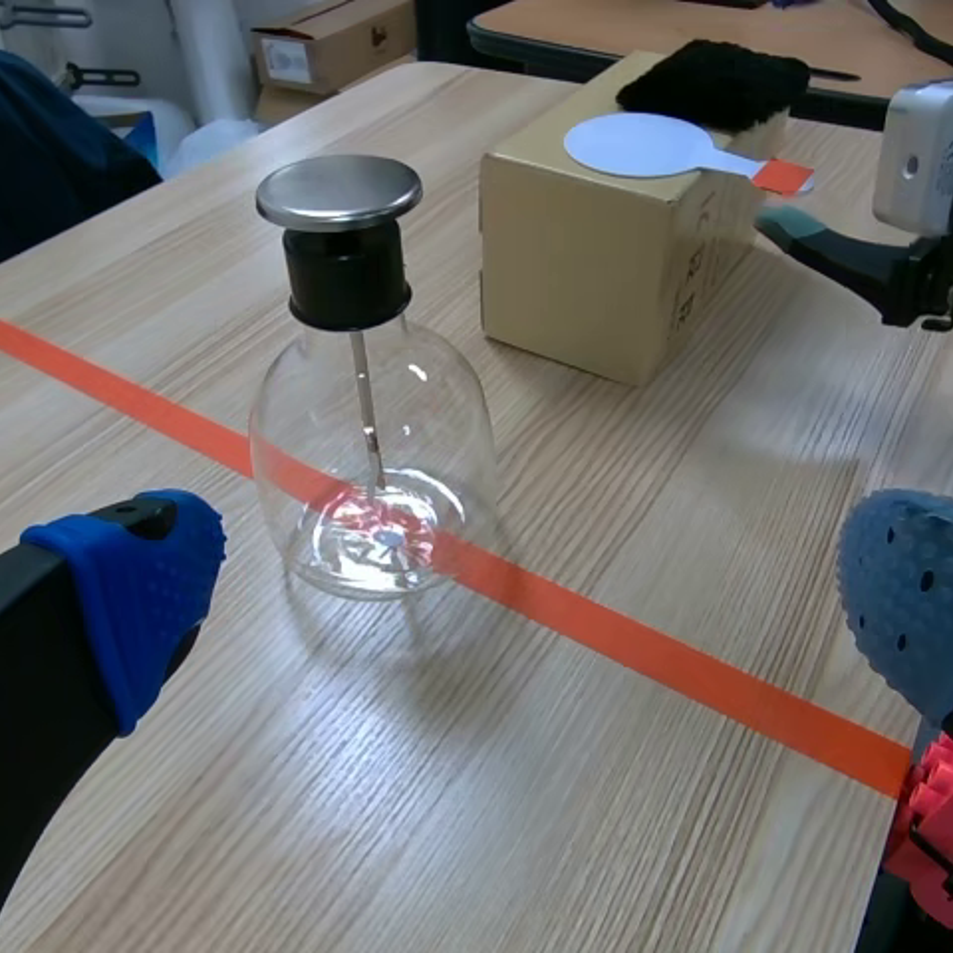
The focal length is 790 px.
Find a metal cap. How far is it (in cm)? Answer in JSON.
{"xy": [326, 193], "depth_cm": 22.5}
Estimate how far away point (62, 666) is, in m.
0.083
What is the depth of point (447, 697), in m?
0.282
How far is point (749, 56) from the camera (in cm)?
41.5
